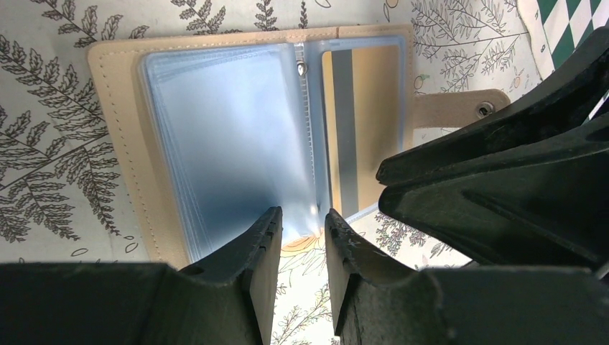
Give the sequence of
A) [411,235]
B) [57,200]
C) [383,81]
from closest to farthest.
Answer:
[57,200] → [383,81] → [411,235]

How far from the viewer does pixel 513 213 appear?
0.389 ft

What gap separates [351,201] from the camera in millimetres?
178

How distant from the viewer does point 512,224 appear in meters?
0.123

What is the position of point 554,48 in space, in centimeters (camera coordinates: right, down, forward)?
(22.6, -11.6, 27.9)

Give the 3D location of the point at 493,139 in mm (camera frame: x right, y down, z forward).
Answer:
(91, -18, 149)

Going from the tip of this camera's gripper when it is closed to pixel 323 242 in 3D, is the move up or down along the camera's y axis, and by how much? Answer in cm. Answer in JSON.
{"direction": "down", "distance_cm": 2.1}

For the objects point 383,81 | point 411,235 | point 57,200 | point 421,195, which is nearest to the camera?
point 57,200

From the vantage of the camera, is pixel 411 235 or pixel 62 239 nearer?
pixel 62 239

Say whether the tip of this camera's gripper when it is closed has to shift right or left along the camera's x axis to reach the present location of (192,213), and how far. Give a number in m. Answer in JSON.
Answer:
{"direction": "left", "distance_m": 0.046}

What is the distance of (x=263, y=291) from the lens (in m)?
0.091

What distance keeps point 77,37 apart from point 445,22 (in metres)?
0.192

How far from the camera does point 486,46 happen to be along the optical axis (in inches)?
8.74

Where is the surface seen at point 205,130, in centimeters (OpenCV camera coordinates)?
(-4.0, -1.8, 12.4)

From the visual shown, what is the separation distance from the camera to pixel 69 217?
10.8 cm

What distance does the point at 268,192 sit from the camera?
0.146 metres

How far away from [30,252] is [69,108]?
0.168ft

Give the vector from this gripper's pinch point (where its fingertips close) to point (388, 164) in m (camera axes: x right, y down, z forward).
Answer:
(0.046, -0.025, 0.016)

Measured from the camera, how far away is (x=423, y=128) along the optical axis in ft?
0.645

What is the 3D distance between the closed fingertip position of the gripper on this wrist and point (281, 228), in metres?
0.012

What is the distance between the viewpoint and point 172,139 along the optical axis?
0.118 metres

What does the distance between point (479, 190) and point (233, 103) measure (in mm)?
105

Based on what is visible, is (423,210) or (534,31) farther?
(534,31)

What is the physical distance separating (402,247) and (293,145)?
5.24 inches

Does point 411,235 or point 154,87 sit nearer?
point 154,87

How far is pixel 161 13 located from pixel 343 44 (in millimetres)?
81

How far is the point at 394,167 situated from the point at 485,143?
4.5 centimetres
